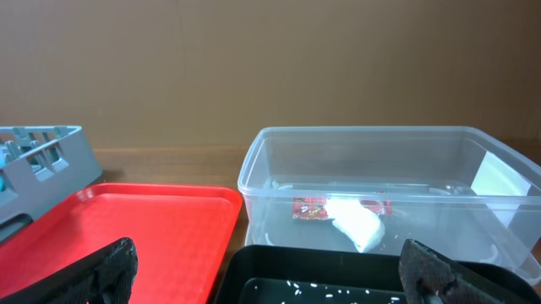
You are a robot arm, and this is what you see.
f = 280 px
Q1. Give the two-axis move, ignoring depth, that centers the gripper on the black tray at (338, 274). Answer in meters.
A1. 0.074 meters right, 0.166 meters down

Q2. Report fingertip-to-tub at (372, 135) range. Answer in meters.
A2. Approx. 0.359 meters

